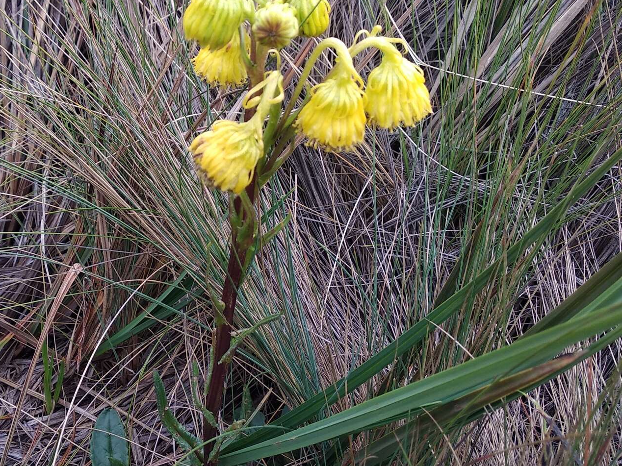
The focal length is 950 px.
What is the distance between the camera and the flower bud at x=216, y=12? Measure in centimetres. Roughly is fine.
34 centimetres
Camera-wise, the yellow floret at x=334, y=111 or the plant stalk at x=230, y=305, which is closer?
the yellow floret
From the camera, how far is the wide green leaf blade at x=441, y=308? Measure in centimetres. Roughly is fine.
39 centimetres
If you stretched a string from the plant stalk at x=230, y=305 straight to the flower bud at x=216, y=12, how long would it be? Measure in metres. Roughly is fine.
0.12 metres
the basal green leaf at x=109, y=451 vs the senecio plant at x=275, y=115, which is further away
the basal green leaf
